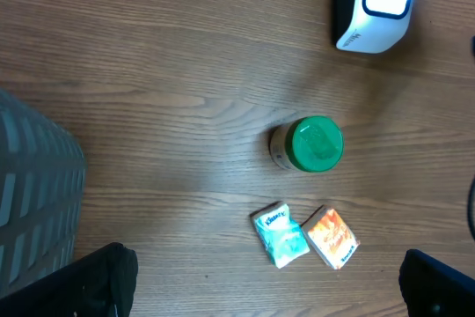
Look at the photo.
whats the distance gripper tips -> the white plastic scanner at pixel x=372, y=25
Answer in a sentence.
Distance from the claw tips to the white plastic scanner at pixel x=372, y=25 is estimated at 37.9 centimeters.
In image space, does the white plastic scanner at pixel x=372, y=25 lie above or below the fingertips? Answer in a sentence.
The white plastic scanner at pixel x=372, y=25 appears above the fingertips in the picture.
